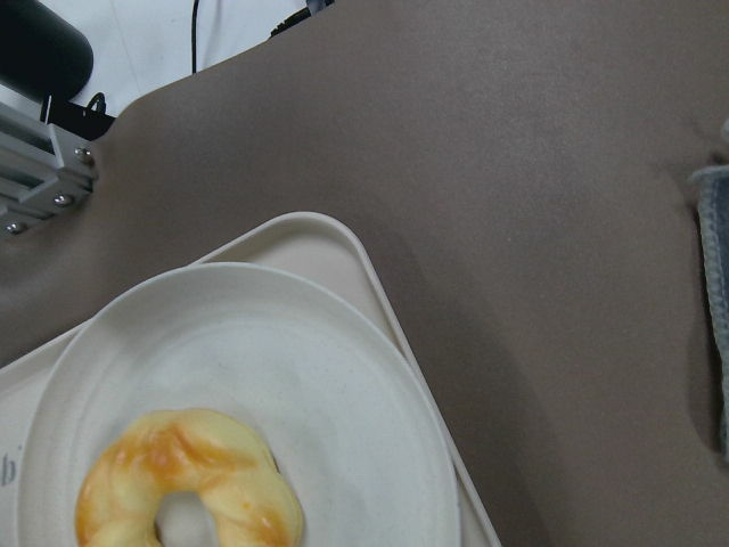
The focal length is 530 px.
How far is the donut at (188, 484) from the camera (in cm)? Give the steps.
True span ≈ 8.2 cm
Edges: (85, 478), (283, 478)
Span in pixels = 283 - 85 = 198 px
Distance = focal length · true span / span in pixels = 530 · 8.2 / 198 = 21.9 cm
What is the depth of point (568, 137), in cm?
22.5
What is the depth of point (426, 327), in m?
0.229
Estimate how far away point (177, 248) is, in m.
0.269
